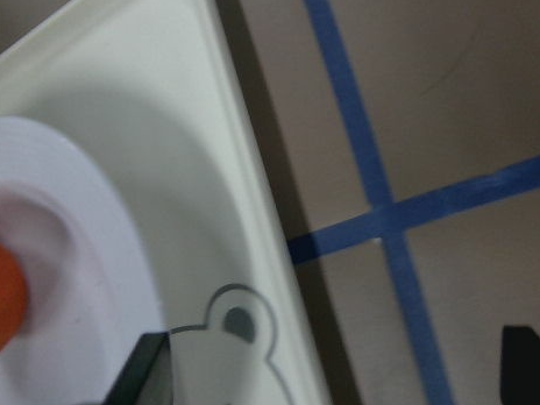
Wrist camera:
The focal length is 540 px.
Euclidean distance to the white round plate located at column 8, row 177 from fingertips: 18.0 cm
